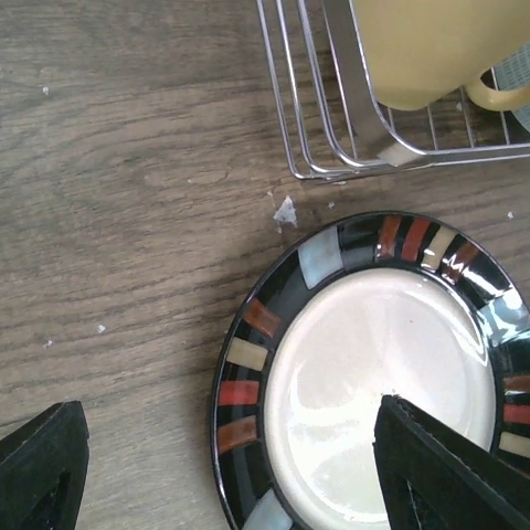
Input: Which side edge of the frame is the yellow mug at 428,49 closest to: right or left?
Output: right
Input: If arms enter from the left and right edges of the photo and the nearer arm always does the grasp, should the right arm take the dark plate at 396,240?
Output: yes
